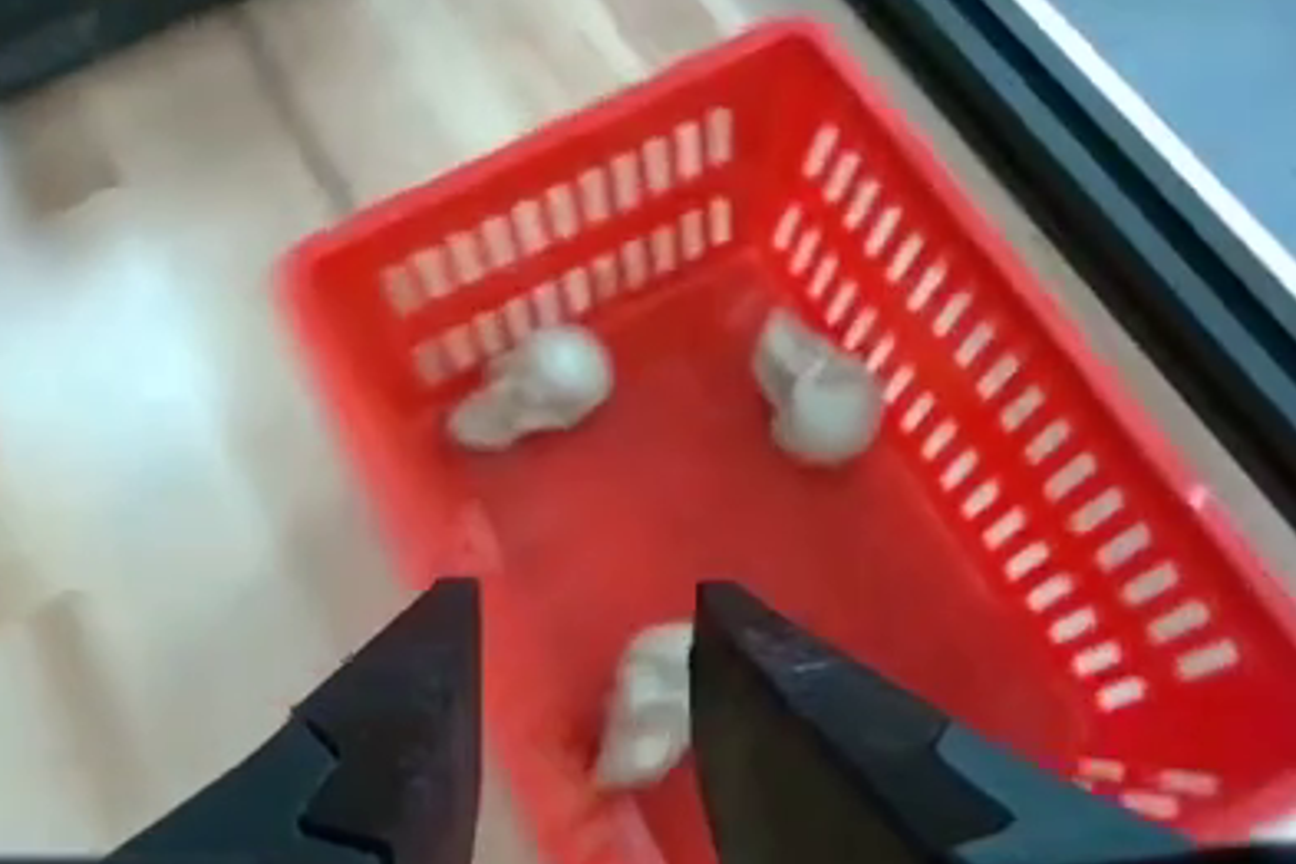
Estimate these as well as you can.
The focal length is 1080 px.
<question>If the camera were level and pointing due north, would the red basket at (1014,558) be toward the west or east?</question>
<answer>east</answer>
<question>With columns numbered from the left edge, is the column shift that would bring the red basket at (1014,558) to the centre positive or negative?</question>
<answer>negative</answer>
